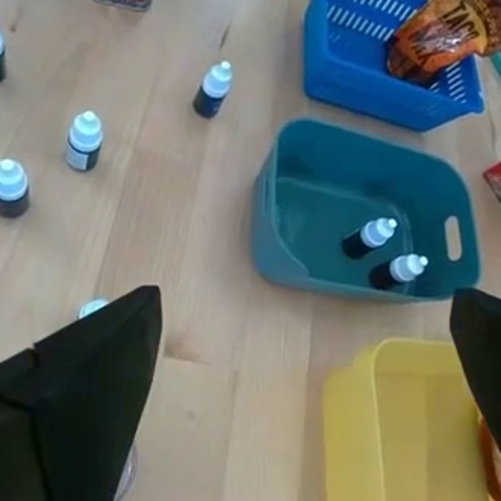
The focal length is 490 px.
Can you tell me how I should move the hand, sideways, vertically and forward or back, to get to the brown packet? Right: 14.4cm / up: 6.9cm / forward: 34.8cm
What's the remaining forward stroke to the grey-blue tray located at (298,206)? Approximately 24.8cm
